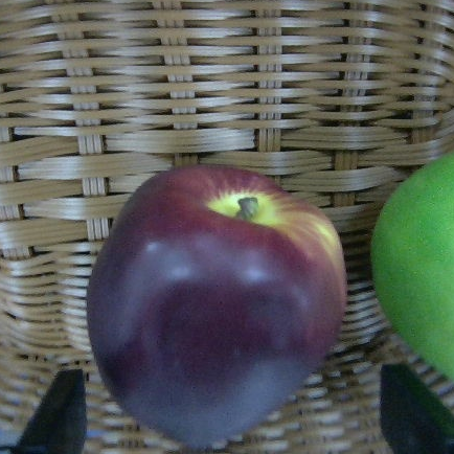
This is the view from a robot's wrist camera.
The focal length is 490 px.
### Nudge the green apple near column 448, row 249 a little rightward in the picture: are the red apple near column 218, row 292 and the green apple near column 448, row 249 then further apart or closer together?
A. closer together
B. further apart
B

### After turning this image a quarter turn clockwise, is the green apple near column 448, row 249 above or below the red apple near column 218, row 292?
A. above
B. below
B

